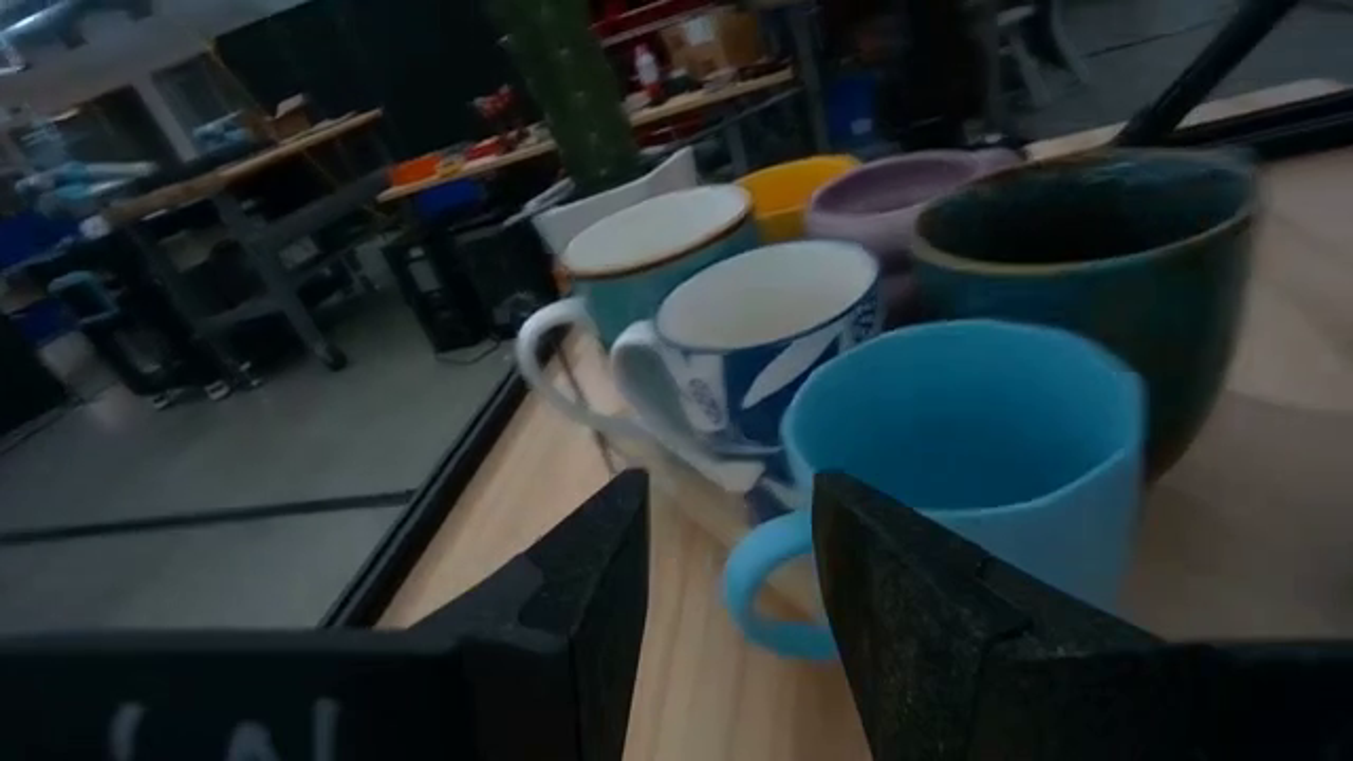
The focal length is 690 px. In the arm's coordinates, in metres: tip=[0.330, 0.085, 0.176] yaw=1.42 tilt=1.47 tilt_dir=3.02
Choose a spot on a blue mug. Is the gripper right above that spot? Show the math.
Blue mug: at (954, 487)
Spot straight below the gripper: below the image
Error right in the image: about 0.057 m
Error up in the image: about 0.098 m
Image right, in the arm's axes = (cos(yaw), sin(yaw)) = (cos(1.42), sin(1.42)) = (0.150, 0.989)
Image up, in the arm's axes = (-sin(yaw), cos(yaw)) = (-0.989, 0.150)
Move = error right * image right + error up * image up = 0.057 * (0.150, 0.989) + 0.098 * (-0.989, 0.150) = (-0.088, 0.071) m
Goal = tip + move = (0.330, 0.085) + (-0.088, 0.071) = (0.242, 0.156) m
Length of the move = sqrt((-0.088)^2 + 0.071^2) = 0.113 m
Lined up (within 0.02 m)? 0.113 >= 0.02, so no
